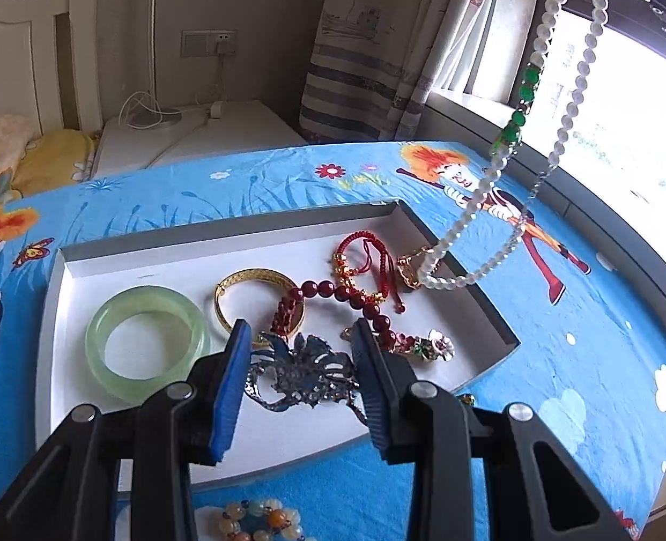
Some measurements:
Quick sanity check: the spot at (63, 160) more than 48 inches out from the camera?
No.
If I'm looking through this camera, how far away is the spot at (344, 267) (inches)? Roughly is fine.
Around 10 inches.
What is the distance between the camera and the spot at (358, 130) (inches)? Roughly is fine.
Around 32 inches.
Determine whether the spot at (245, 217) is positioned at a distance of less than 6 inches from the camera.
No.
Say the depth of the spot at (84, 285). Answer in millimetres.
Around 193 millimetres.
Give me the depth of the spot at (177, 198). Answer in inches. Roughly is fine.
Around 11 inches.
